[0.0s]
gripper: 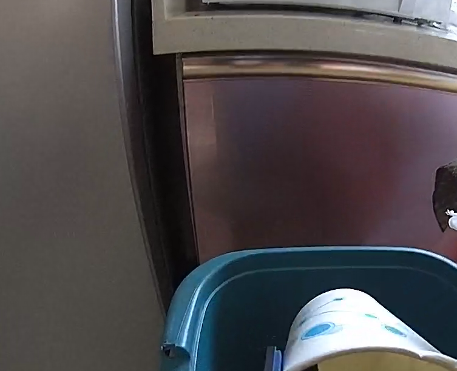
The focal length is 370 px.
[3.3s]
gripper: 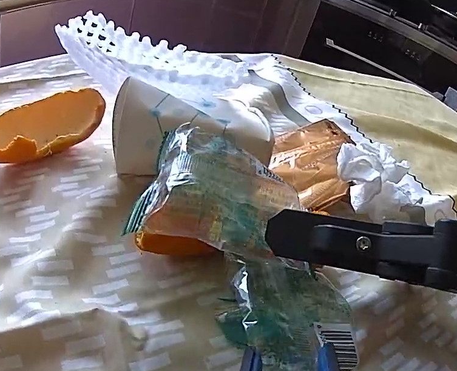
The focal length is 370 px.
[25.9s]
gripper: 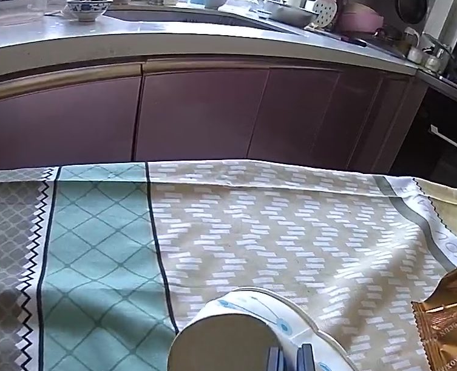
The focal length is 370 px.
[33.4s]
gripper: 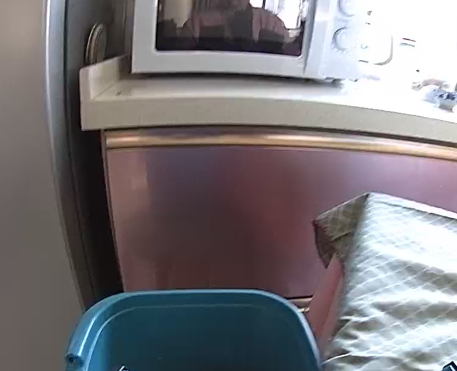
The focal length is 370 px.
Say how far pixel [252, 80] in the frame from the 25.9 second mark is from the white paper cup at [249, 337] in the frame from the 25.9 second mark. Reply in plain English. Straight-line distance, pixel [252, 80] in the frame from the 25.9 second mark to the white paper cup at [249, 337] in the frame from the 25.9 second mark: 30.0 inches.
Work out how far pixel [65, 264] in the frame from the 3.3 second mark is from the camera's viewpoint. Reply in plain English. The camera depth at pixel [65, 264] in the frame from the 3.3 second mark is 5.9 inches.
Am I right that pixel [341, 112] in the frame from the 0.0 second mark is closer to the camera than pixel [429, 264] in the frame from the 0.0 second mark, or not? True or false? False.
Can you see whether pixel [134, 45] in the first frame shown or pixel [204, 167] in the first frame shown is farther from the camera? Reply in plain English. Of pixel [134, 45] in the first frame shown and pixel [204, 167] in the first frame shown, the camera is farther from pixel [204, 167] in the first frame shown.
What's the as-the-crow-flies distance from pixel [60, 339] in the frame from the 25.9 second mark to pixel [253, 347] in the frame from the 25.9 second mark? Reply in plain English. The straight-line distance between pixel [60, 339] in the frame from the 25.9 second mark and pixel [253, 347] in the frame from the 25.9 second mark is 5.1 inches.
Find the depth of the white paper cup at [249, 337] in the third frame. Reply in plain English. The white paper cup at [249, 337] in the third frame is at a depth of 4.8 inches.
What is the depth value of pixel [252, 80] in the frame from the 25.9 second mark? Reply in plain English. From the lens, pixel [252, 80] in the frame from the 25.9 second mark is about 32.5 inches away.
